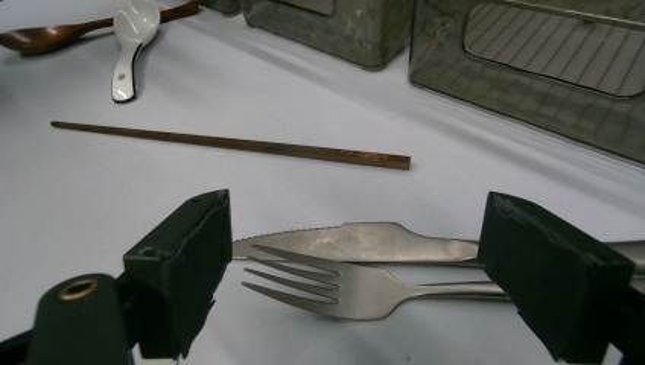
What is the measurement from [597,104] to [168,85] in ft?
0.885

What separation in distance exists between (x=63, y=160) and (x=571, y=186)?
0.294 metres

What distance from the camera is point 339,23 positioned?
0.729ft

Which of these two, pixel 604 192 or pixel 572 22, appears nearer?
pixel 604 192

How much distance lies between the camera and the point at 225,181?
185 millimetres

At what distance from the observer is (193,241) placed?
7.1 centimetres

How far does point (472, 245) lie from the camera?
5.56 inches

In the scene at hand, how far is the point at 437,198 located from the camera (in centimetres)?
16.1

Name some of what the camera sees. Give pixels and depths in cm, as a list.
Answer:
- dark brown wooden spoon (46, 37): 30.5 cm
- silver metal fork (358, 288): 13.7 cm
- white ceramic soup spoon (130, 35): 29.1 cm
- silver metal table knife (365, 242): 15.0 cm

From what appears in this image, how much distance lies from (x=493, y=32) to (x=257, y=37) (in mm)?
188

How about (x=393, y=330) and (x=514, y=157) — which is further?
(x=514, y=157)

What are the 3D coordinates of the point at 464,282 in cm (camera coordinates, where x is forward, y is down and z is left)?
(13.2, 4.0, -5.7)

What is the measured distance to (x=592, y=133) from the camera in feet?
0.541

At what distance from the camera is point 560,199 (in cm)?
15.2

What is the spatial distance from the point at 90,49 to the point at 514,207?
1.234 ft

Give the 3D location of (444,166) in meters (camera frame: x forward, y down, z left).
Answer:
(0.172, -0.008, -0.064)

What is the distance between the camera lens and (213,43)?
0.287m

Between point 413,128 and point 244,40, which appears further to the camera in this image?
point 244,40
